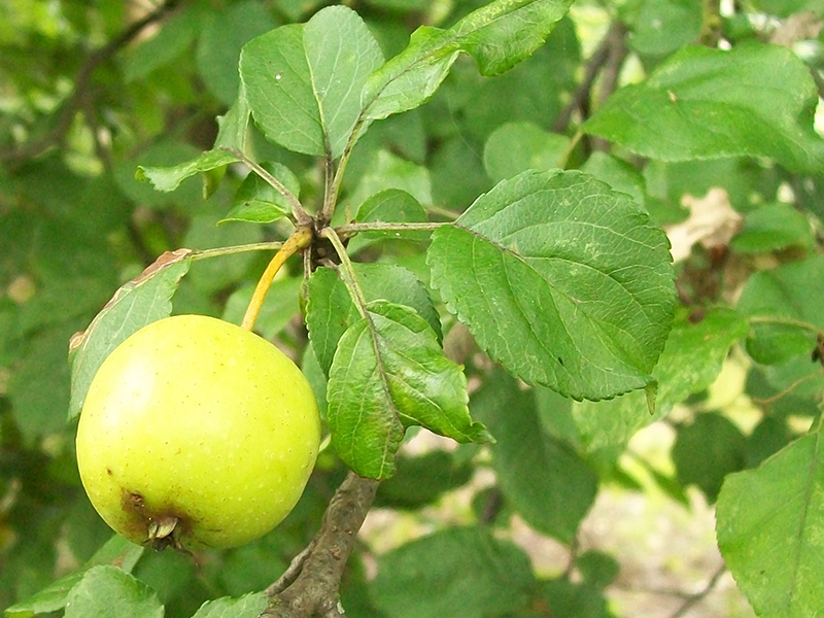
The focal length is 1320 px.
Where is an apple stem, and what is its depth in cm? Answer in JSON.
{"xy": [273, 270], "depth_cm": 30.5}
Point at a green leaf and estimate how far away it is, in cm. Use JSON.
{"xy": [721, 110], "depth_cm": 34.4}
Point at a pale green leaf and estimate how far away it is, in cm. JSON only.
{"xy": [560, 282], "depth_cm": 29.7}
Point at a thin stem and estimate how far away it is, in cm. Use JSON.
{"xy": [388, 227], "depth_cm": 31.0}
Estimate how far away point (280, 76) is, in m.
0.338
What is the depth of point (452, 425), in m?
0.279
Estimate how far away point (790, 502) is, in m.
0.329
